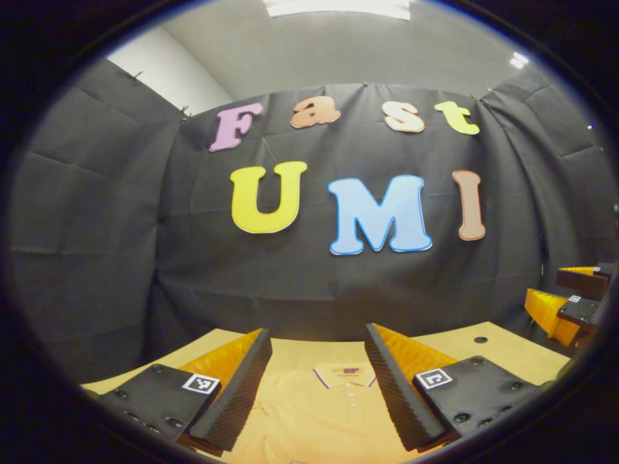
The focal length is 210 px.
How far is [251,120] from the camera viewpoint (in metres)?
0.836

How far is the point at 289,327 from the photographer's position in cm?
69.7

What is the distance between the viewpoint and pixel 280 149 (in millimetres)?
787

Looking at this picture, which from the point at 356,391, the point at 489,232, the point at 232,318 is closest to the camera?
the point at 356,391

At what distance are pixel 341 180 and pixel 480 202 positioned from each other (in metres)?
0.561

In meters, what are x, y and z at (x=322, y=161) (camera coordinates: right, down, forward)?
(0.047, -0.308, 0.747)

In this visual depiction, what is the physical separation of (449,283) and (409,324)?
231mm

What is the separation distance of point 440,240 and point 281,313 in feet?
2.160

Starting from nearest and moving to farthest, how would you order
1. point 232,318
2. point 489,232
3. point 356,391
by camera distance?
point 356,391 < point 489,232 < point 232,318

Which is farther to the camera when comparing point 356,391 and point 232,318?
point 232,318

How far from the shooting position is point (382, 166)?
0.706 m

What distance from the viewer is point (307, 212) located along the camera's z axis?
0.739m

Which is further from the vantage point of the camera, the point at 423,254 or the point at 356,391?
the point at 423,254

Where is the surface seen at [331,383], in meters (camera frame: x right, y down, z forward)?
(0.053, 0.430, 0.382)

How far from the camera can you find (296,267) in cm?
72.5

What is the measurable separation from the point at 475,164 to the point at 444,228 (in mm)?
356

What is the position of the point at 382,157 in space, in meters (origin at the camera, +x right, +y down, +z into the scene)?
(0.275, -0.326, 0.708)

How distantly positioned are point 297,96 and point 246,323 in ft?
3.880

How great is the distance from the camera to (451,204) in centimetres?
61.3

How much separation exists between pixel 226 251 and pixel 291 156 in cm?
50.0

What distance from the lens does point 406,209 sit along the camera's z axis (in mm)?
675

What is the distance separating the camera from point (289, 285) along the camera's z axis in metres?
0.720
